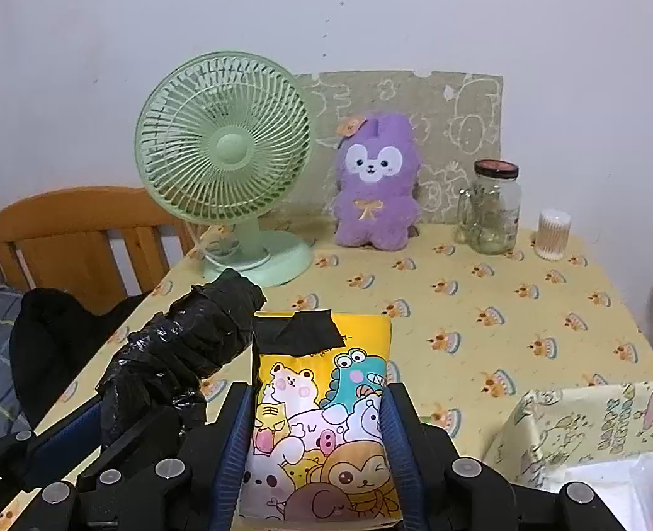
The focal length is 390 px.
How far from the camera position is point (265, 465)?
0.321 feet

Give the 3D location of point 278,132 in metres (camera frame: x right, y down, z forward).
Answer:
(-0.056, -0.156, 0.434)

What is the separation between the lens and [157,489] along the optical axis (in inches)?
2.55

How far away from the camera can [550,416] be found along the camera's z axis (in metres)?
0.211

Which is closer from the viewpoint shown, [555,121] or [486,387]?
[486,387]

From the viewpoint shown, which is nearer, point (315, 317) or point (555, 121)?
point (315, 317)

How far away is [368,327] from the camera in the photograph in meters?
0.131

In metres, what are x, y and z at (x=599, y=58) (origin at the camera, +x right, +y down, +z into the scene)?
(0.477, -0.375, 0.486)

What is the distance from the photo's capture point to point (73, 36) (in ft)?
1.974

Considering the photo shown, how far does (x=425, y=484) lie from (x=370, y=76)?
64.2 centimetres

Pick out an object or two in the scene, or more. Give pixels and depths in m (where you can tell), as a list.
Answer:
- glass jar [494,210]
- yellow tablecloth [497,317]: 0.439 m
- fabric storage box [602,417]: 0.204 m
- purple plush [376,184]: 0.582 m
- cotton-swab tub [553,235]: 0.539 m
- yellow cartoon-printed soft pack [320,417]: 0.106 m

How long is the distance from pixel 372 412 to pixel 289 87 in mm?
404

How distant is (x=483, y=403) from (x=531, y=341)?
0.117 metres

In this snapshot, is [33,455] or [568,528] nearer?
[568,528]

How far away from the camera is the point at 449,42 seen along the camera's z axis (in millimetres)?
543

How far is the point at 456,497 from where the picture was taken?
0.067m

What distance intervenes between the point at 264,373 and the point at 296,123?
385mm

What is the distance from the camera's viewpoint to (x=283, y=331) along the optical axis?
127 mm
